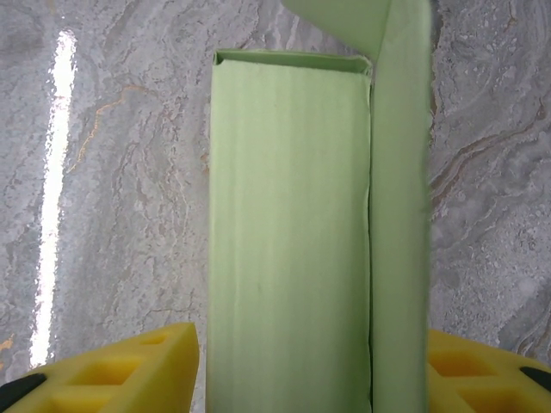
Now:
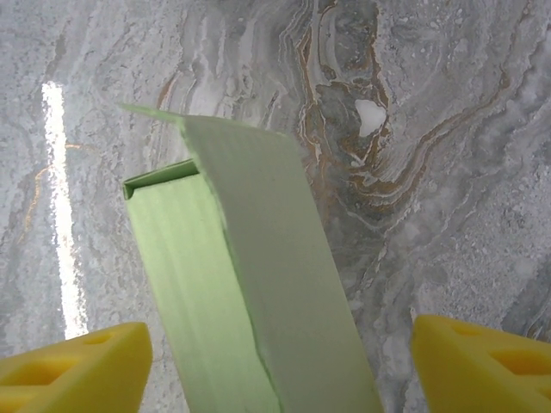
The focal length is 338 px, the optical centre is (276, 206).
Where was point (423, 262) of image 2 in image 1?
[440, 264]
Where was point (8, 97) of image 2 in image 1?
[83, 28]
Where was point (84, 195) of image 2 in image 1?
[141, 139]
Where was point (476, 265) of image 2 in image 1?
[486, 276]
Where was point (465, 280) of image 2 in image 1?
[474, 287]
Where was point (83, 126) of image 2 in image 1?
[151, 71]
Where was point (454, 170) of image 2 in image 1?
[482, 185]
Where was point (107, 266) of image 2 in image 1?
[150, 211]
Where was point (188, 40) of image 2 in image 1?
[266, 11]
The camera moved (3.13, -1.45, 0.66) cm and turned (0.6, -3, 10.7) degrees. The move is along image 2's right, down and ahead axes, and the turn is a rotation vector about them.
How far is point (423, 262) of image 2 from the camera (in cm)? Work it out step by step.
In image 1: (440, 264)
Lens distortion: small
Corrected for the turn = (440, 264) rotated by (-0.6, 3, -10.7) degrees = (471, 235)
Parallax in x = 471 − 423 = 48 px
Pixels from centre = 471 − 276 = 195 px
Depth = (focal length × move right − pixels from centre × move ahead) / parallax = (338 × 3.13 − 195 × 0.66) / 48 = (1057.94 − 128.7) / 48 = 929.24 / 48 = 19.4 cm
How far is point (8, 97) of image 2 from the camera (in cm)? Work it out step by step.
In image 1: (83, 28)
Lens distortion: small
Corrected for the turn = (83, 28) rotated by (-0.6, 3, -10.7) degrees = (79, 74)
Parallax in x = 79 − 8 = 71 px
Pixels from centre = 79 − 276 = -197 px
Depth = (focal length × move right − pixels from centre × move ahead) / parallax = (338 × 3.13 − (-197) × 0.66) / 71 = (1057.94 − (-130.02)) / 71 = 1187.96 / 71 = 16.7 cm
